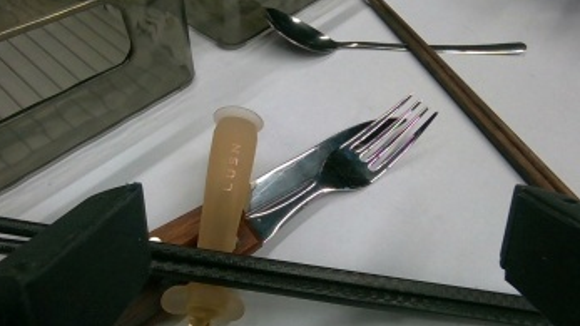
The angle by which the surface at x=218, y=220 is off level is 23°.
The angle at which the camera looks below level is 52°.
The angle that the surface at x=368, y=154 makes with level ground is 8°.
